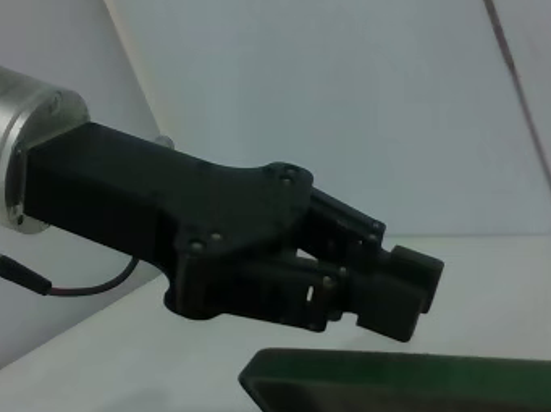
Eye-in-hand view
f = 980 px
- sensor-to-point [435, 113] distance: 63.5 cm
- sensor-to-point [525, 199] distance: 61.5 cm
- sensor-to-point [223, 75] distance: 76.1 cm
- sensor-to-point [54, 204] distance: 32.8 cm
